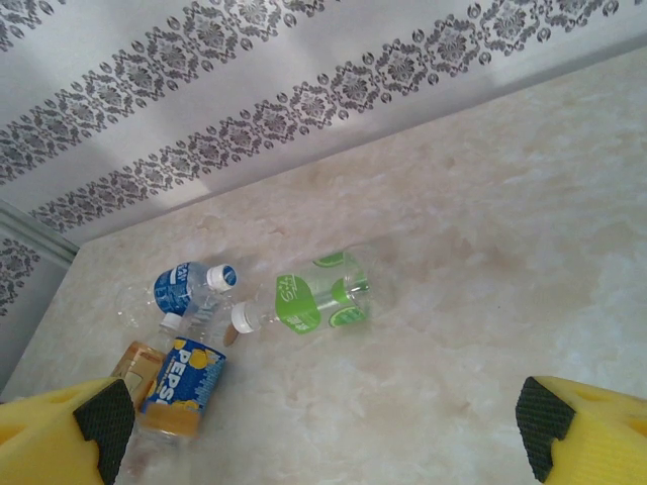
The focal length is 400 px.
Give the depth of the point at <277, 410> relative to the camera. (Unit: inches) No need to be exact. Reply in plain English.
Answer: Seen from the camera, the point at <277, 410> lies at a depth of 15 in.
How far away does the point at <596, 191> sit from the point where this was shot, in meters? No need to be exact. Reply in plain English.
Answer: Along the camera's viewing axis, the point at <596, 191> is 0.34 m out.
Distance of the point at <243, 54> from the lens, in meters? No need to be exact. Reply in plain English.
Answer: The point at <243, 54> lies at roughly 0.47 m from the camera.
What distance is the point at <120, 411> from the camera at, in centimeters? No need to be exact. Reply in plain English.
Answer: From the lens, the point at <120, 411> is about 9 cm away.
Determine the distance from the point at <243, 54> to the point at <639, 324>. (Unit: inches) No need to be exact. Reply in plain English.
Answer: Taking depth into account, the point at <243, 54> and the point at <639, 324> are 18 in apart.
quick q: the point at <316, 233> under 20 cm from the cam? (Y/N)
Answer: N
